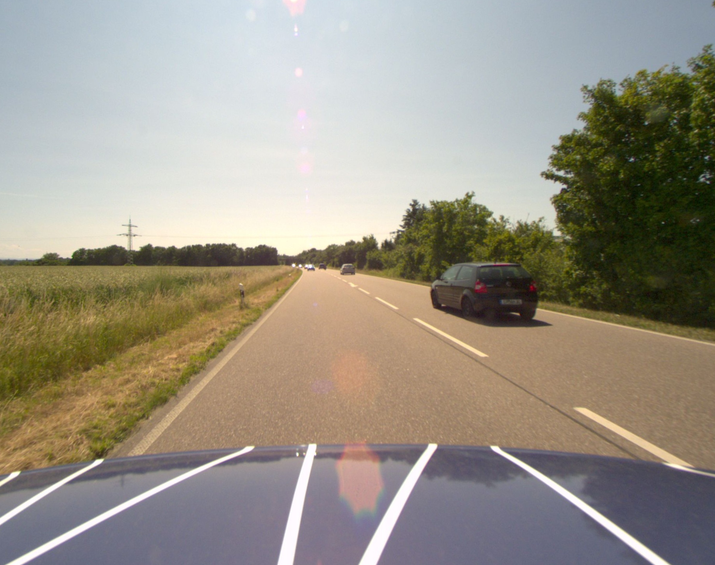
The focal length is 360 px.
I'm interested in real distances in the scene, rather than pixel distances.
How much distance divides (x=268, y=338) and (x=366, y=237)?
69.0 metres

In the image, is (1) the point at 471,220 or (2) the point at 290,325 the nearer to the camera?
(2) the point at 290,325

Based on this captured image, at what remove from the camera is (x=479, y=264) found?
20434 millimetres

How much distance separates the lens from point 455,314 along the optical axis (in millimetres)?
11072

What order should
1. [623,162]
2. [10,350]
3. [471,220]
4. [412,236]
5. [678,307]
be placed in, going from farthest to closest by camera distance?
1. [412,236]
2. [471,220]
3. [623,162]
4. [678,307]
5. [10,350]

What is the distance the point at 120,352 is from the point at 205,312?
5978mm

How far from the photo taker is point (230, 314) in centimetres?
1160

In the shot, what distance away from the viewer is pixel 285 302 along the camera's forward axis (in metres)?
15.6

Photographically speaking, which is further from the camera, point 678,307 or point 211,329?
point 678,307

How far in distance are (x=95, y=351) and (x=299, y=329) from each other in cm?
449

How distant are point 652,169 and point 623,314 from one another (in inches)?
158

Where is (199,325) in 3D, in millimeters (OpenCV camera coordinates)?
(-4845, 1293, 10267)

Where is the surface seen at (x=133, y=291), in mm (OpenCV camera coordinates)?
(-7729, 328, 11302)

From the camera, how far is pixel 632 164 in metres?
11.1

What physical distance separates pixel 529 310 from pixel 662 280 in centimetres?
550

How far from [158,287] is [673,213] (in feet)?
45.1

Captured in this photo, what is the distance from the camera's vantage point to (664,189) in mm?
9607

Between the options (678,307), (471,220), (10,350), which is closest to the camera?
(10,350)

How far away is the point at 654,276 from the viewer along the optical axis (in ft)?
33.4

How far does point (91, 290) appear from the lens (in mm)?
9183

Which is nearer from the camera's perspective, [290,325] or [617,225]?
[290,325]

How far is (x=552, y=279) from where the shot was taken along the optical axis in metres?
8.03

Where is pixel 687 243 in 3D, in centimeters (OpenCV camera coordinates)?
(765, -96, 947)
